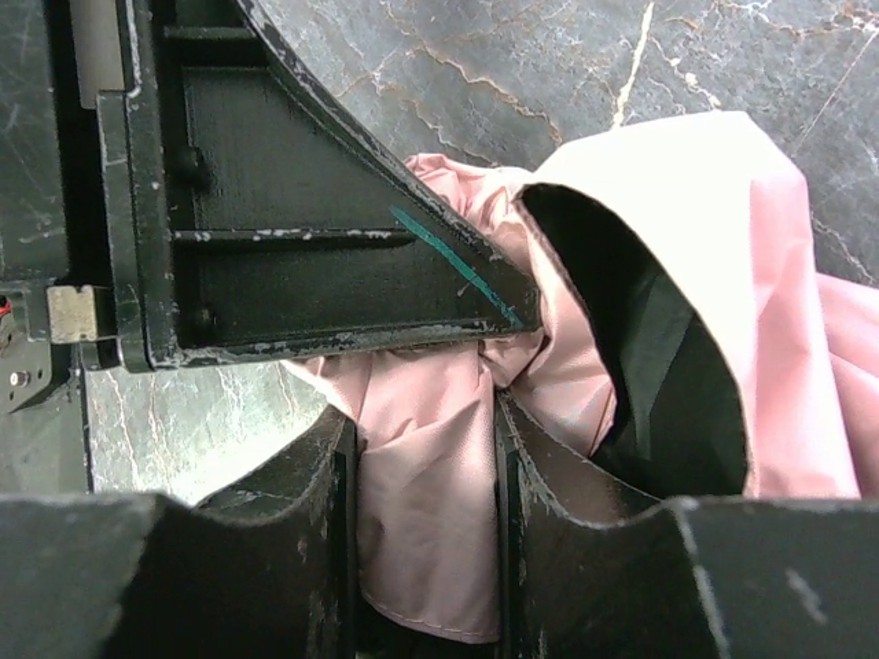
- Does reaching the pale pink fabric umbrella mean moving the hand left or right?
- right
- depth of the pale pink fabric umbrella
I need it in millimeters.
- 93mm
